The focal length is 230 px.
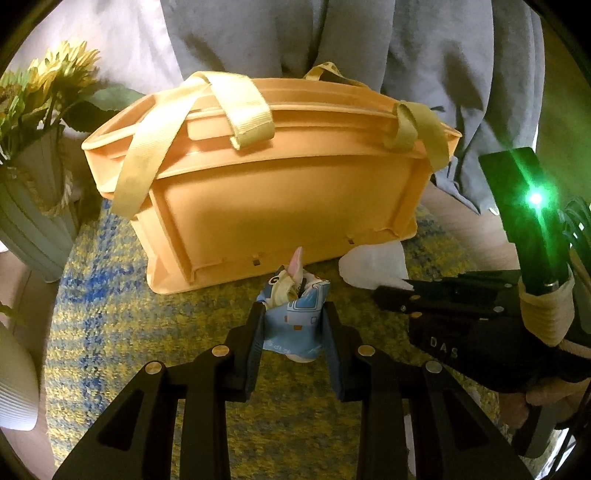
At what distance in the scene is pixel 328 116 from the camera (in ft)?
0.364

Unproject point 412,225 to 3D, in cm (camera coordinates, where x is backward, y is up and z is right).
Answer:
(-23.7, 3.0, 13.9)

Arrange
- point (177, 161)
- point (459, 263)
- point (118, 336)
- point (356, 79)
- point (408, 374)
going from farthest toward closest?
point (356, 79), point (459, 263), point (118, 336), point (177, 161), point (408, 374)

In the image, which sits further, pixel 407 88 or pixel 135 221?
pixel 407 88

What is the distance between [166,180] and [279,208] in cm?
8.1

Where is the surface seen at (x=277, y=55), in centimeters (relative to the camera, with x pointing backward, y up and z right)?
(-22.1, 26.2, -2.0)

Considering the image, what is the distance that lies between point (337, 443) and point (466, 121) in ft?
1.695

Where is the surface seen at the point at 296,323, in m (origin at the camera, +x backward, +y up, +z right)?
(-0.106, -0.035, 0.002)

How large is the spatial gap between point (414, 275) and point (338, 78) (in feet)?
0.888

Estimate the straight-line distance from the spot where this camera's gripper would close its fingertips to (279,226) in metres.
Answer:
0.072

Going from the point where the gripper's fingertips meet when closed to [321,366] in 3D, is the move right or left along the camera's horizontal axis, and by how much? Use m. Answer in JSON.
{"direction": "right", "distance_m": 0.021}

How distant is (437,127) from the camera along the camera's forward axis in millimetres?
114

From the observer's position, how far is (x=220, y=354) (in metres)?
0.074

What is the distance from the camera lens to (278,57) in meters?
0.223

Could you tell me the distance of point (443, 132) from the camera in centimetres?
11.6

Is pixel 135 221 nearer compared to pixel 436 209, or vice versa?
pixel 135 221

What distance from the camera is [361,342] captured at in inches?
3.29

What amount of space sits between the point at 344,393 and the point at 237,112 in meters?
0.119

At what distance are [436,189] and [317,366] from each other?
0.401 metres

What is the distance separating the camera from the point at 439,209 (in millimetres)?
321

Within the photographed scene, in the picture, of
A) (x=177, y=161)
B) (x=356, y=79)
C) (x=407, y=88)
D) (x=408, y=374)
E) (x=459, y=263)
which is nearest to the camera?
(x=408, y=374)

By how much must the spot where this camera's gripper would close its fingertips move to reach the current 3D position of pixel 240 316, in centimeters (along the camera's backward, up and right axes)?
(-3.9, -1.7, -4.0)

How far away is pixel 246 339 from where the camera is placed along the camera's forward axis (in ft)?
0.283

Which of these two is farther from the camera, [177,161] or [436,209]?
[436,209]

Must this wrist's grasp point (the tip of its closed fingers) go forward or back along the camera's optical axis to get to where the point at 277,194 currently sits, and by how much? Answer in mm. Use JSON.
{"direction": "forward", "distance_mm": 21}

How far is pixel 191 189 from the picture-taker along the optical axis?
0.125 metres

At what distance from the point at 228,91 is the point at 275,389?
0.582 ft
